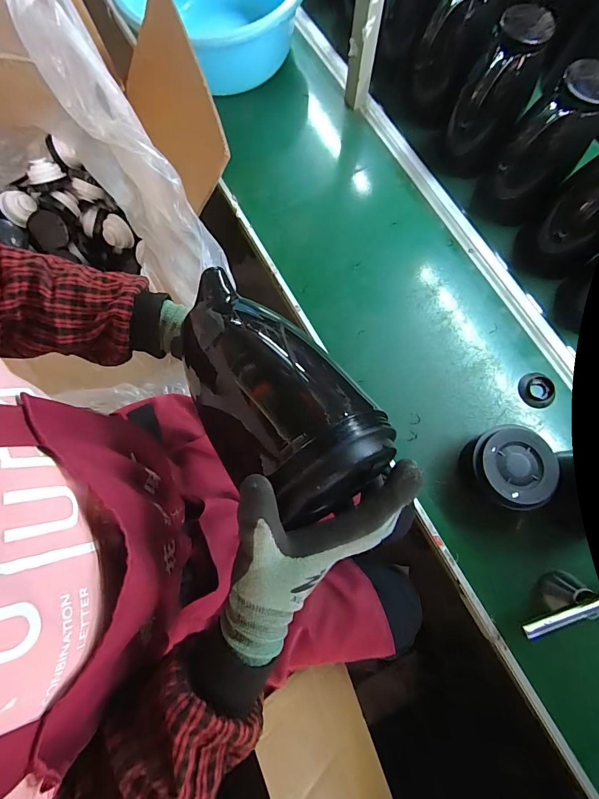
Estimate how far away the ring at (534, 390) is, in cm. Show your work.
Edges: (517, 390), (555, 390)
Real size ≈ 6.4 cm
Size in pixels = 555 - 517 = 38 px
Focal length ≈ 370 px
Distance from the camera = focal length × real size / size in pixels = 370 × 6.4 / 38 = 62.3 cm
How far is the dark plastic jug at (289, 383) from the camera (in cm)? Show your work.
Edges: (201, 275), (386, 473)
Real size ≈ 23.5 cm
Size in pixels = √((386 - 201)² + (473 - 275)²) = 271 px
Distance from the camera = focal length × real size / size in pixels = 370 × 23.5 / 271 = 32.1 cm
